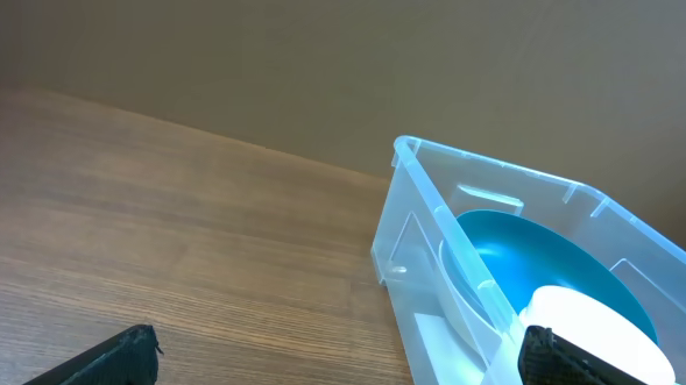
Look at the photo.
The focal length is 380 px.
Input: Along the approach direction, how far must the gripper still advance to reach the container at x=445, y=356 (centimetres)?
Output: 17.4 centimetres
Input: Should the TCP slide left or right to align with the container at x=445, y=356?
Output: right
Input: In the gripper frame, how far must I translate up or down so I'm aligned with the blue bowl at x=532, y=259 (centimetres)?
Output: 17.2 centimetres down
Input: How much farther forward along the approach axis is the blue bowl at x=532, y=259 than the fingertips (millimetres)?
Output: 297 millimetres
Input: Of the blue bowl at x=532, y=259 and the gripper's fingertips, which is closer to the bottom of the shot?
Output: the gripper's fingertips
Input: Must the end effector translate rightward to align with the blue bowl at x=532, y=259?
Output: yes
